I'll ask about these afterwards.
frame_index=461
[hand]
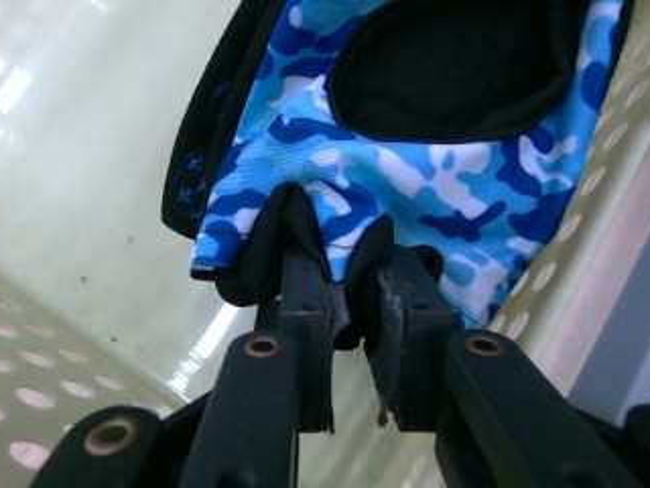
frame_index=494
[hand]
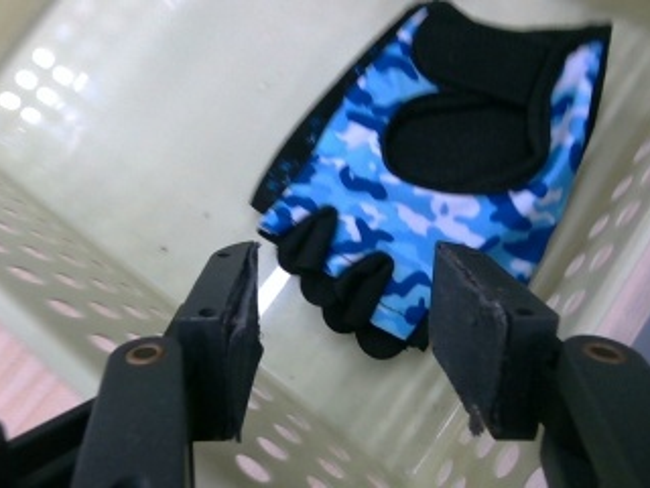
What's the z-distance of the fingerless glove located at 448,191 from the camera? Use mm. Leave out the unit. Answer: 140
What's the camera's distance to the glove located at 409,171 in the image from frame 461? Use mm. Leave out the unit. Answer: 82
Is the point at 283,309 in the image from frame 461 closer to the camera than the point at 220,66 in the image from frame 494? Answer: yes
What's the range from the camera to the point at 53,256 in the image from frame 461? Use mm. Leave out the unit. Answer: 163
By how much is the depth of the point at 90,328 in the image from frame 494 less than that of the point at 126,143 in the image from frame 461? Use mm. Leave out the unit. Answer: 66
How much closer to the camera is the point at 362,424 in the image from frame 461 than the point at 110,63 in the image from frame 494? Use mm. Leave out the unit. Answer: 61
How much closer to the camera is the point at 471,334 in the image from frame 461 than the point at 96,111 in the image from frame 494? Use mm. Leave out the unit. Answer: 129
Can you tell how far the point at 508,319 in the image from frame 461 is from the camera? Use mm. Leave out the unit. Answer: 149
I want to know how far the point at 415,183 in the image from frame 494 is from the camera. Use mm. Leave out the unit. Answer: 146
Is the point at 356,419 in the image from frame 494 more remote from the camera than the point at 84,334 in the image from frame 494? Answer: yes
